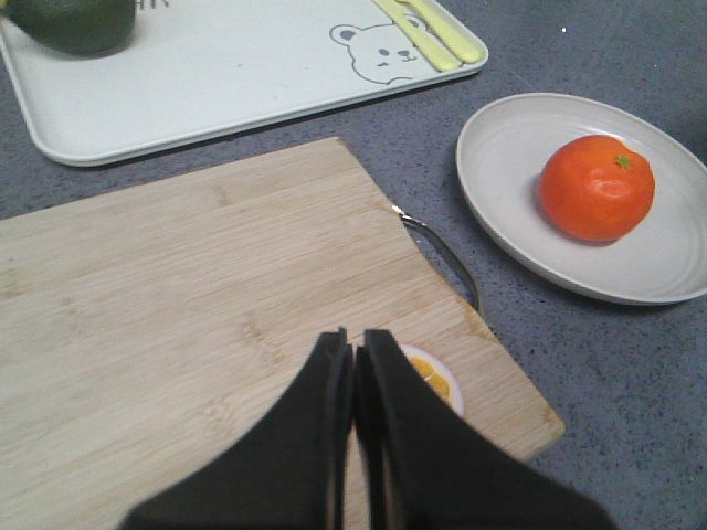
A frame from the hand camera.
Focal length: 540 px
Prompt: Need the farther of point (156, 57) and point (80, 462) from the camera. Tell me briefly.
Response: Point (156, 57) is further.

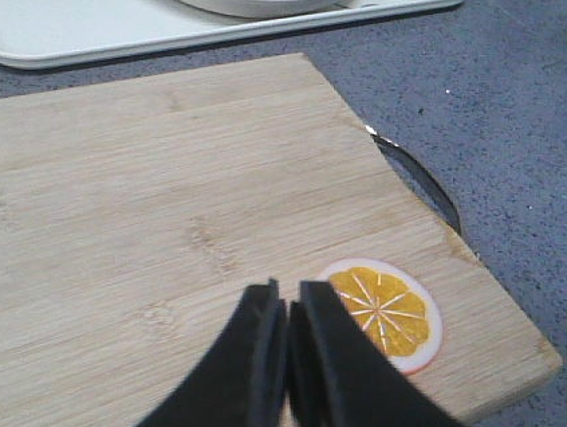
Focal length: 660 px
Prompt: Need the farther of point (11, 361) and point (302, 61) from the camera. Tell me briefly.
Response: Point (302, 61) is further.

